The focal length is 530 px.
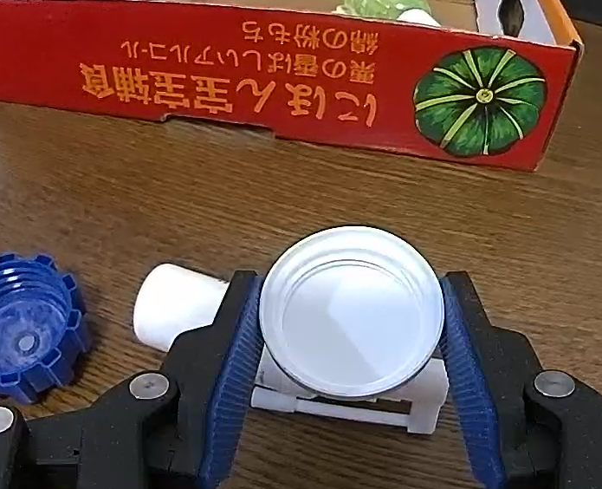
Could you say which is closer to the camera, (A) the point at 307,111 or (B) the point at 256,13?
(B) the point at 256,13

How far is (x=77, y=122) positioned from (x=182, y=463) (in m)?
0.236

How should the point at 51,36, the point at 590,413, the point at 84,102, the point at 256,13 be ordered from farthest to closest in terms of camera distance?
1. the point at 84,102
2. the point at 51,36
3. the point at 256,13
4. the point at 590,413

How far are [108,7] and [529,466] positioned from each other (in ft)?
0.764

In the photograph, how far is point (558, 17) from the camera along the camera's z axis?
0.688ft

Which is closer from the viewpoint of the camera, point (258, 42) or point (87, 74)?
point (258, 42)

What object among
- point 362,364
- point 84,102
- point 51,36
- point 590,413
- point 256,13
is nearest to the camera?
point 590,413

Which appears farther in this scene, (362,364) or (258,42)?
(258,42)

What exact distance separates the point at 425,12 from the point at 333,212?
0.106 m

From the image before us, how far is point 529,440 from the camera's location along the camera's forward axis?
0.231 ft

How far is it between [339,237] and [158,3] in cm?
14.9

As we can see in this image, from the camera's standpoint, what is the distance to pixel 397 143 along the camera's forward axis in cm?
24.0

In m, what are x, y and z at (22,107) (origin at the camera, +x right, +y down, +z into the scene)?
(-0.164, -0.071, 0.272)

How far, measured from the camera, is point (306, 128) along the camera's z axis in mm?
245

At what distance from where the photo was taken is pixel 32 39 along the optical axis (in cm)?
23.4

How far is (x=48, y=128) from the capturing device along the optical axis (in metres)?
0.258

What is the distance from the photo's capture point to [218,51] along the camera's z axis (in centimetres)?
22.0

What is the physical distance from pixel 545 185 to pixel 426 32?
0.096 meters

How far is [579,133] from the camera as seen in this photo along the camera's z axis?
263mm

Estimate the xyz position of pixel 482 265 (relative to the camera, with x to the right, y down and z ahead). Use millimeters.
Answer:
(70, 10, 201)

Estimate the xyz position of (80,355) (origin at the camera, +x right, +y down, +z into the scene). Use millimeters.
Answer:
(-76, 41, 171)

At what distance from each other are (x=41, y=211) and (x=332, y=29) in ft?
0.490

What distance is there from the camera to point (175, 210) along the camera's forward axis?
0.220 meters
